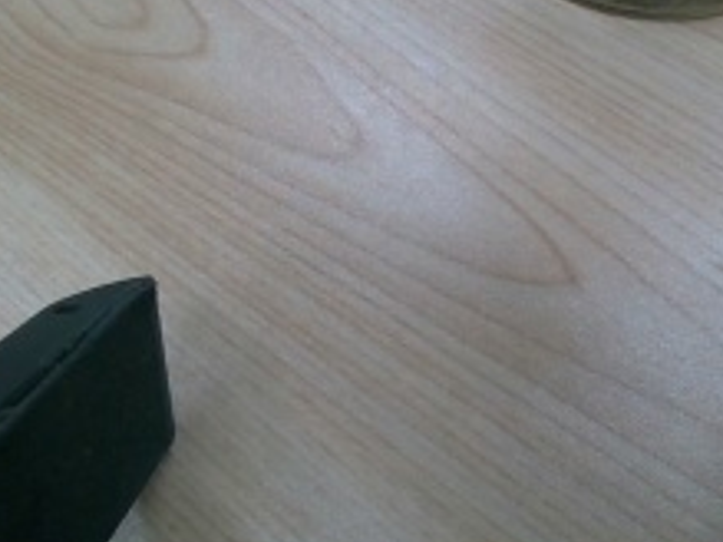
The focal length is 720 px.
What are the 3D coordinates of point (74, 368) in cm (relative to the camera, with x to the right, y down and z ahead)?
(-2.6, 0.9, 6.9)

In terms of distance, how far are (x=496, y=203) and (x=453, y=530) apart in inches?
1.90

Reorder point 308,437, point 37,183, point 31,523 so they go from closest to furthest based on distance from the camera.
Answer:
point 31,523
point 308,437
point 37,183

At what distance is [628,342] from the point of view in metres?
0.10

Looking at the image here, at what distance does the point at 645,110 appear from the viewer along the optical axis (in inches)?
4.49

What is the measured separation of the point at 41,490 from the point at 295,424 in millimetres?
39

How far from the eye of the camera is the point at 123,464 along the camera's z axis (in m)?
0.08

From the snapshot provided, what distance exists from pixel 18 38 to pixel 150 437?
8.8 centimetres

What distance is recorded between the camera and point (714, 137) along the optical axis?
0.362 feet

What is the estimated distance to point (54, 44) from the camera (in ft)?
0.44

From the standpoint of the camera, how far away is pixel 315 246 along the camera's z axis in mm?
110

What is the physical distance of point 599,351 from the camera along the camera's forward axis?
9.8 centimetres

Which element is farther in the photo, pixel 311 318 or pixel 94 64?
pixel 94 64

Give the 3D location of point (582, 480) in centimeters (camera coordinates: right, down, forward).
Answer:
(2.9, 2.7, 9.1)

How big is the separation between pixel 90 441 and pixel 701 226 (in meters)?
0.09

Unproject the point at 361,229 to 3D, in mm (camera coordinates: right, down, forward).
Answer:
(0, -6, 110)

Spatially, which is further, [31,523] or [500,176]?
[500,176]

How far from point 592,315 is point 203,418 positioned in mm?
56

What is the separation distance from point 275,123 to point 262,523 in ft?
0.20

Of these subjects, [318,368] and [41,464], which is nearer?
[41,464]

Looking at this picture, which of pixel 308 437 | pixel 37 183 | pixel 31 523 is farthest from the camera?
pixel 37 183

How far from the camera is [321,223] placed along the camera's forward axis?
0.11 meters

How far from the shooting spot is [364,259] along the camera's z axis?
10.8 centimetres
